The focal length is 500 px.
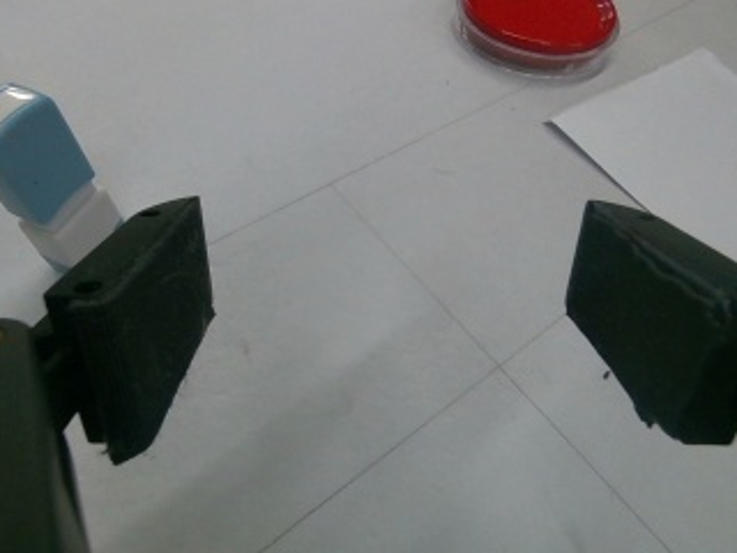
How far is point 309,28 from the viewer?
0.24 m

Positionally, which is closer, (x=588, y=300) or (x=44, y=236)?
(x=588, y=300)

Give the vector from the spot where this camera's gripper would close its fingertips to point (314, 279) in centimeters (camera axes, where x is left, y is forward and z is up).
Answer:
(2.1, 6.0, -0.6)

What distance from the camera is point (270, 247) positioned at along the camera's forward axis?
0.568 ft

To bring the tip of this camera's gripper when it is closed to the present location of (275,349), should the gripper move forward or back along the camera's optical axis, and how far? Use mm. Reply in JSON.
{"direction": "forward", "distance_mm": 45}

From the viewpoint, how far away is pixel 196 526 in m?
0.12

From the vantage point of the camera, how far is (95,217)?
0.15 metres

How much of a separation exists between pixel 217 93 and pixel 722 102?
230 mm

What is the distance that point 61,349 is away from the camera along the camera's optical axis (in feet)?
0.23

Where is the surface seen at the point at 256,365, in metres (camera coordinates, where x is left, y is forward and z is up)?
(0.034, 0.150, -0.027)

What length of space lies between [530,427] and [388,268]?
0.07 metres

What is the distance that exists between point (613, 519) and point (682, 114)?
0.18 metres

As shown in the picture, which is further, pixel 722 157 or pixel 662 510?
pixel 722 157

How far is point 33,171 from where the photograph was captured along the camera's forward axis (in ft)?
0.42

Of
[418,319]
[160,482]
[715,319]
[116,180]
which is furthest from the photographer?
[116,180]

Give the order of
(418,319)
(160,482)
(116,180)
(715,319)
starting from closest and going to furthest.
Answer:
(715,319)
(160,482)
(418,319)
(116,180)

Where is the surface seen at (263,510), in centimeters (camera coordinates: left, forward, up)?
(2.7, 12.9, -6.1)

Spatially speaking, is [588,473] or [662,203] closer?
[588,473]

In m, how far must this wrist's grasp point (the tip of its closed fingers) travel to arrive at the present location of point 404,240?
0.07

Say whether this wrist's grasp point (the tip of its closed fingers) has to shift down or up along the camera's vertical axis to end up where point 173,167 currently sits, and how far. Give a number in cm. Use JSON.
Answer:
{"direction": "up", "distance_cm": 3.7}

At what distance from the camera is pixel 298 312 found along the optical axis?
0.16m

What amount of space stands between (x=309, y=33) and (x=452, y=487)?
21.2 cm

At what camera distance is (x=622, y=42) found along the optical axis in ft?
0.84

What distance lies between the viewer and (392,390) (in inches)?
5.87

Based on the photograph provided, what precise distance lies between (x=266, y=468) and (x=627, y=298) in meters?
0.10

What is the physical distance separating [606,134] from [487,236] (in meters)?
0.08

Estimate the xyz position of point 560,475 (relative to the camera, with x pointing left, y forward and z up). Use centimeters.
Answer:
(-5.3, 14.0, -5.6)
